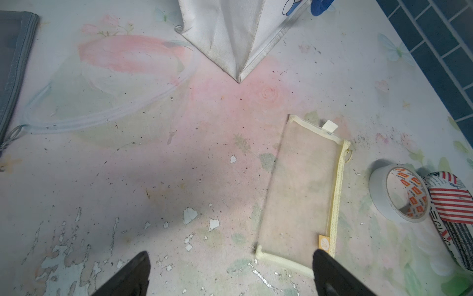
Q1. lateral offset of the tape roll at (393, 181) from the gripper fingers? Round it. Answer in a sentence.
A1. With respect to the gripper tips, the lateral displacement of the tape roll at (393, 181) is 30 cm right.

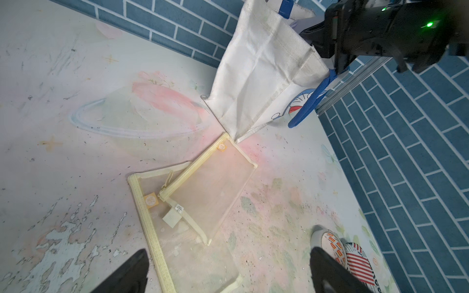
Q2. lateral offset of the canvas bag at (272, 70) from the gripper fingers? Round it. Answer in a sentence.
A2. With respect to the gripper tips, the lateral displacement of the canvas bag at (272, 70) is 8 cm right.

